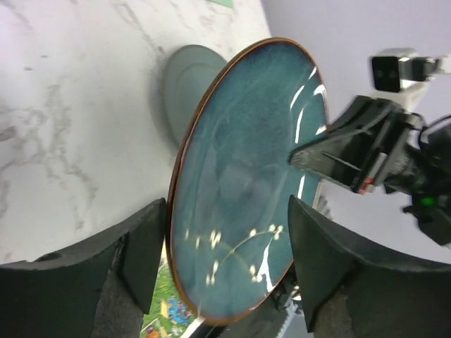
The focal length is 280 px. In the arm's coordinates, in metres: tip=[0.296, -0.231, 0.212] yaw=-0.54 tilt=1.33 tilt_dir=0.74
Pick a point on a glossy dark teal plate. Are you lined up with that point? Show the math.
Glossy dark teal plate: at (262, 108)
Spot straight below the gripper: (197, 209)
Gap right in the image ≈ 0.043 m
Gap up in the image ≈ 0.078 m
Image right, in the arm's axes = (cos(yaw), sin(yaw)) = (cos(-0.54), sin(-0.54)) = (0.858, -0.514)
Image up, in the arm's axes = (-sin(yaw), cos(yaw)) = (0.514, 0.858)
Move = gap right × image right + gap up × image up = 0.043 × (0.858, -0.514) + 0.078 × (0.514, 0.858) = (0.077, 0.045) m
New position = tip + move = (0.296, -0.231) + (0.077, 0.045) = (0.373, -0.186) m
Distance to move = √(0.077² + 0.045²) = 0.089 m
Lined up (within 0.02 m)? 0.089 ≥ 0.02, so no
